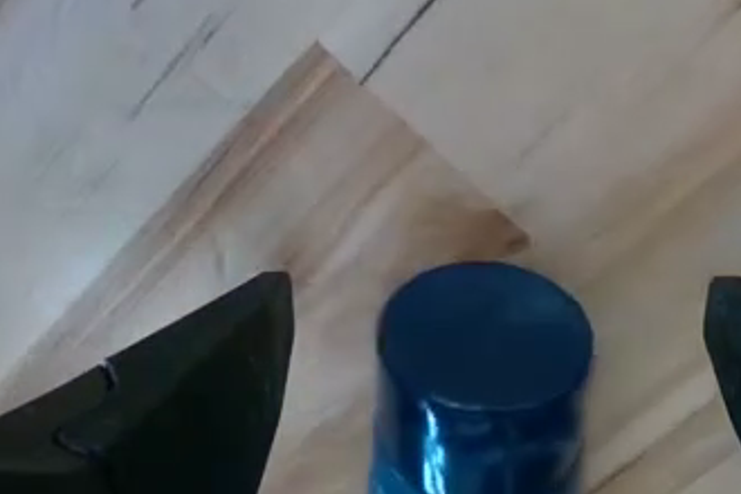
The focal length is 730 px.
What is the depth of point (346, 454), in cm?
11.5
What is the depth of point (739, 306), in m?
0.094
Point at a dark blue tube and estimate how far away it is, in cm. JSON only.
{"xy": [483, 331], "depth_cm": 9.0}
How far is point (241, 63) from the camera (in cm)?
9.0
